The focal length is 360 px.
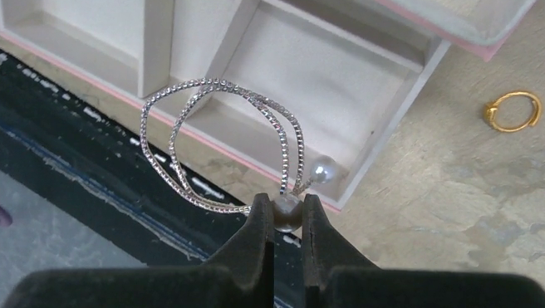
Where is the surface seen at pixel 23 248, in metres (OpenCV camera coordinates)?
(-0.247, 0.094, 0.367)

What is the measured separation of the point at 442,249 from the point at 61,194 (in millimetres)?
294

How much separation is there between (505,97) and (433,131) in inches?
1.44

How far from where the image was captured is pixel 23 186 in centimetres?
31.7

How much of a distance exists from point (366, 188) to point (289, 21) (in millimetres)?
105

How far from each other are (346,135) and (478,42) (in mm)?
117

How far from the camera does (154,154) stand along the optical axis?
0.257m

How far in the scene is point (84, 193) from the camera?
294 millimetres

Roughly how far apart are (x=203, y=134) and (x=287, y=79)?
0.055 meters

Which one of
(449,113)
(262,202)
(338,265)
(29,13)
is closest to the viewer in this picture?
(338,265)

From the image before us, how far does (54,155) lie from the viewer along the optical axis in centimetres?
28.9

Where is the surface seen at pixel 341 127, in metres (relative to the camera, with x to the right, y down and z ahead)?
(0.039, -0.015, 0.202)

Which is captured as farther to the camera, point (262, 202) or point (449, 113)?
point (449, 113)

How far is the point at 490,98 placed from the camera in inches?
6.63

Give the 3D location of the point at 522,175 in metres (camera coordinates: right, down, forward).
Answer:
(0.130, 0.011, 0.179)

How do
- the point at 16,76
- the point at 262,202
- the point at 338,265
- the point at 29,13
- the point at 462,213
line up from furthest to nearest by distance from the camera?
the point at 16,76
the point at 29,13
the point at 462,213
the point at 262,202
the point at 338,265

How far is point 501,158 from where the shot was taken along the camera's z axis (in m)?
0.179

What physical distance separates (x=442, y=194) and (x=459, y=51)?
8.0cm

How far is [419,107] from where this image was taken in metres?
0.182

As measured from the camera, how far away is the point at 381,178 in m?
0.208

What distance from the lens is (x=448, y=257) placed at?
8.53 inches

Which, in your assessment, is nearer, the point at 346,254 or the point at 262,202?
the point at 346,254

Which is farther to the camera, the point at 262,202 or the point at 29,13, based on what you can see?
the point at 29,13
